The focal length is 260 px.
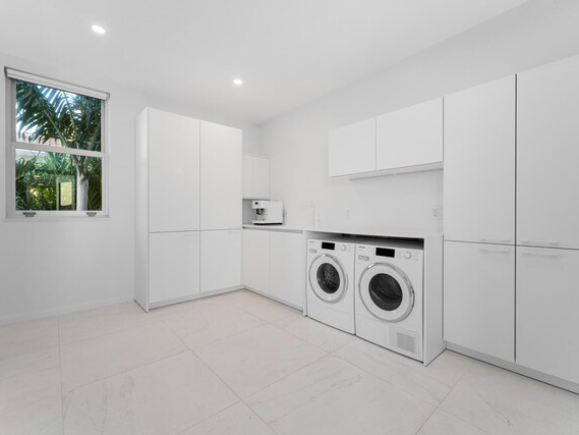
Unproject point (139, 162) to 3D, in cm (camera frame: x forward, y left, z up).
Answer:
(319, 180, 66)

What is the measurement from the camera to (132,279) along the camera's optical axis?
3347 mm

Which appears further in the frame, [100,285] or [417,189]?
[100,285]

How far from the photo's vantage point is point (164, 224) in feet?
10.1

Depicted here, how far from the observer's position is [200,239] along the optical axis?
334 centimetres

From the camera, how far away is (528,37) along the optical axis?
79.0 inches

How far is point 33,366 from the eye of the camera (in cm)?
190

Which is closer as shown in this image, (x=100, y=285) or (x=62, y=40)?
(x=62, y=40)

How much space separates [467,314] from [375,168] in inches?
56.1

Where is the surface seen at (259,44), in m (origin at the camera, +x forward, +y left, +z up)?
(2.47, 0.28, 1.62)

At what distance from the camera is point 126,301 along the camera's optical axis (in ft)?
10.8

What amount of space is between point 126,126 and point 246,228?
195cm

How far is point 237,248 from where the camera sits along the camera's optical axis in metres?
3.69

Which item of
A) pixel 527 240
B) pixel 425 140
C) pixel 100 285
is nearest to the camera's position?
pixel 527 240

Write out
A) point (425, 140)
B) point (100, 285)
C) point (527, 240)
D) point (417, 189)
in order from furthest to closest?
point (100, 285) → point (417, 189) → point (425, 140) → point (527, 240)

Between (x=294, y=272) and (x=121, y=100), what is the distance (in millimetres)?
2959

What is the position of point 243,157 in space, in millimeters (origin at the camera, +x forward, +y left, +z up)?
(4078, 707, 927)

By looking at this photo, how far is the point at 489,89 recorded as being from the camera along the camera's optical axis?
186 centimetres

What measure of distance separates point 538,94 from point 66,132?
4.35m

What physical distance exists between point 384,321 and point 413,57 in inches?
100

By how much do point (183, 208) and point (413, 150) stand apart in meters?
2.58

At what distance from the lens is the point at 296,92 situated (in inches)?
136
